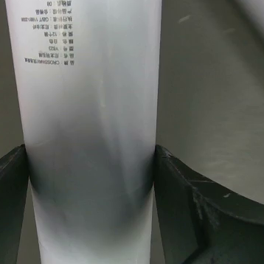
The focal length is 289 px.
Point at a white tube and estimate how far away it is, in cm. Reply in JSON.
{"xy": [85, 88], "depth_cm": 10.5}
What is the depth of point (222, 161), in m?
0.23
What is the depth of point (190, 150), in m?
0.23
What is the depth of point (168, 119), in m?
0.24
